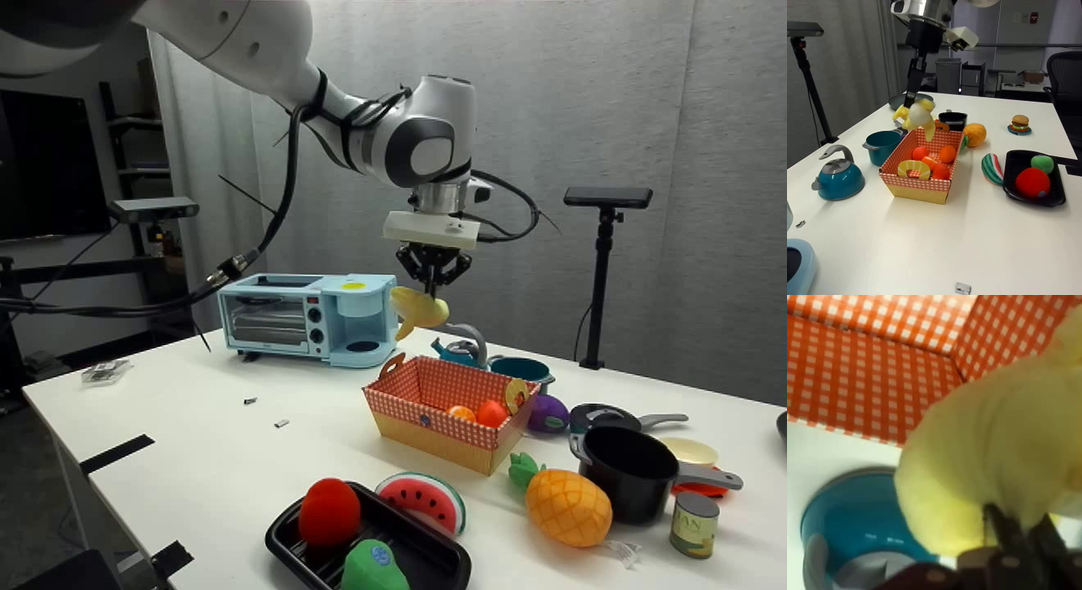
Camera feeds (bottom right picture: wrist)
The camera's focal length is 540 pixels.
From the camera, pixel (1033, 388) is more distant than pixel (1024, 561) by 3 cm.
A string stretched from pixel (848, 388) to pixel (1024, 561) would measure 22 cm.
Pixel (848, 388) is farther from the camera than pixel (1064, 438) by 18 cm.
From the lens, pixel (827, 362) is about 34 cm away.
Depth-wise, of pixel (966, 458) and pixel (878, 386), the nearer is pixel (966, 458).
